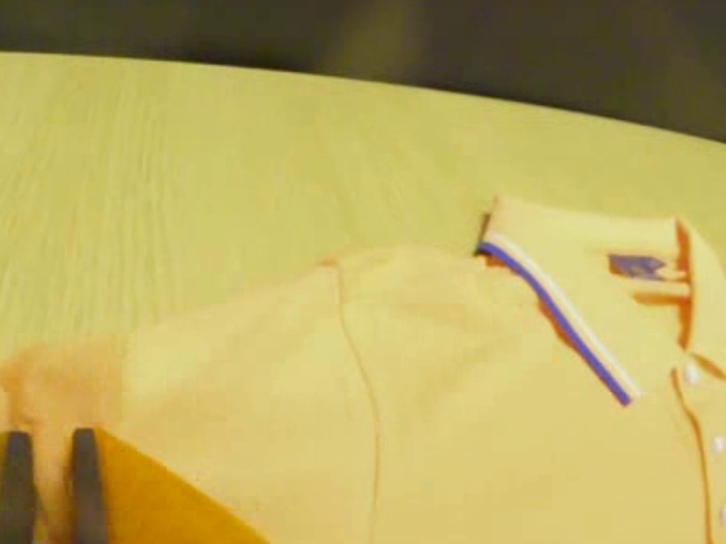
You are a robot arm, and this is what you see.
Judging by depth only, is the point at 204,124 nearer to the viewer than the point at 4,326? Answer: no
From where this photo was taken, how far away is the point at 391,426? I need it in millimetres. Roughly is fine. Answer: Depth: 190mm.
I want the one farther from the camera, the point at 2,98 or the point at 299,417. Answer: The more distant is the point at 2,98.
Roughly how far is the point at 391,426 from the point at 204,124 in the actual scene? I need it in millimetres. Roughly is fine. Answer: I'd say 206mm.
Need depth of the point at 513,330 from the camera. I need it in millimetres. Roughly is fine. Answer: The depth is 241mm.
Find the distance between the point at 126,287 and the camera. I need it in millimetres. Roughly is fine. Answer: It's 202mm away.
